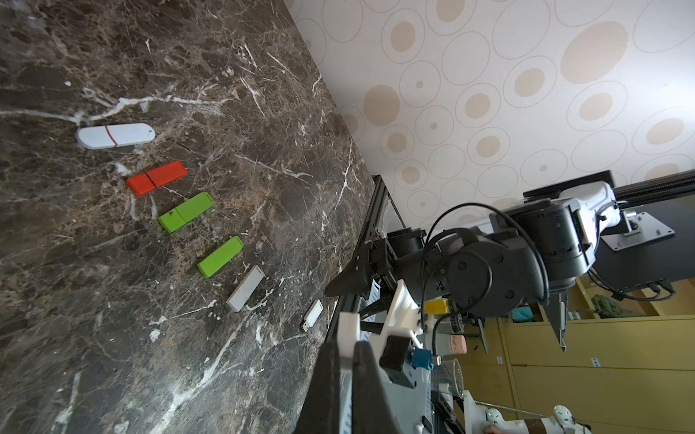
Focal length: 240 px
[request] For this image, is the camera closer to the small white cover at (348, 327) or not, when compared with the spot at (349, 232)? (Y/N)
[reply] Y
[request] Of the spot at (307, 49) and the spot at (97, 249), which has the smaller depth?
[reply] spot at (97, 249)
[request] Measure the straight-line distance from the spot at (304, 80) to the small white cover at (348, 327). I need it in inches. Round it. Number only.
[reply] 22
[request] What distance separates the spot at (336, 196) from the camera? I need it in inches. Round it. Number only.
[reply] 22
